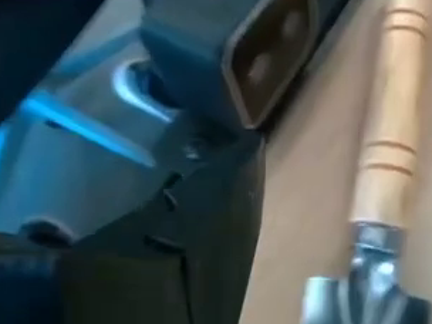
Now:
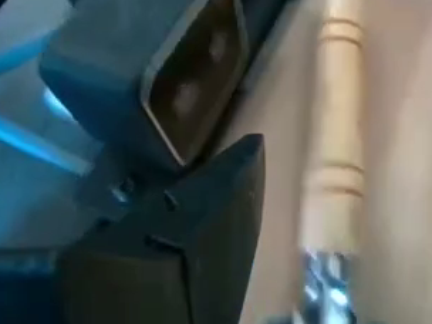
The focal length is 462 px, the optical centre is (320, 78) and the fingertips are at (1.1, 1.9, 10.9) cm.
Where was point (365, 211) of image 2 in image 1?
[416, 188]
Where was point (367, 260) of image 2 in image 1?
[413, 234]
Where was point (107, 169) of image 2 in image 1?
[183, 131]
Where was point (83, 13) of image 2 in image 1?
out of view
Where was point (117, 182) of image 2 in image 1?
[191, 141]
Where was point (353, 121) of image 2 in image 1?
[409, 105]
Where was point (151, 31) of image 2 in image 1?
[236, 5]
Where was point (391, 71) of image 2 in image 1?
out of view
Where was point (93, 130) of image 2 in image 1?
[176, 95]
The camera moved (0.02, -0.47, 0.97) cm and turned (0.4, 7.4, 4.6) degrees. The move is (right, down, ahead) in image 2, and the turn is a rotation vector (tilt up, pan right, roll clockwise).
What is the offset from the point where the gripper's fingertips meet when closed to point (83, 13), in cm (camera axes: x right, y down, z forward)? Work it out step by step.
In image 1: out of view, so can't triangulate
Depth ~ 9.9 cm
Right of the camera = (x - centre x) * depth / focal length = (83 - 320) * 9.9 / 462 = -5.1 cm
Down from the camera = (y - centre y) * depth / focal length = (13 - 78) * 9.9 / 462 = -1.4 cm
Offset = (right, down, depth) - fingertips = (-5.1, -1.4, 9.9) - (1.1, 1.9, 10.9) = (-6.2, -3.3, -1.0) cm
Between the fingers? no
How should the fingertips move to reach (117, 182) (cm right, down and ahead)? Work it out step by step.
In image 1: (191, 141)
Lens distortion: small
Without the rotation = (191, 141) rotated by (-0.4, -7.4, -4.6) degrees = (130, 160)
Parallax in y = 160 - 182 = -22 px
Pixels from centre = 160 - 78 = 82 px
Depth = (focal length * move down - pixels from centre * move ahead) / parallax = (462 * (-0.47) - 82 * 0.97) / (-22) = (-217.14 - 79.54) / (-22) = -296.68 / (-22) = 13.5 cm
Right of the camera = (x - centre x) * depth / focal length = (117 - 320) * 13.5 / 462 = -5.9 cm
Down from the camera = (y - centre y) * depth / focal length = (182 - 78) * 13.5 / 462 = 3.0 cm
Offset = (right, down, depth) - fingertips = (-5.9, 3.0, 13.5) - (1.1, 1.9, 10.9) = (-7.0, 1.1, 2.6) cm
Between the fingers? no
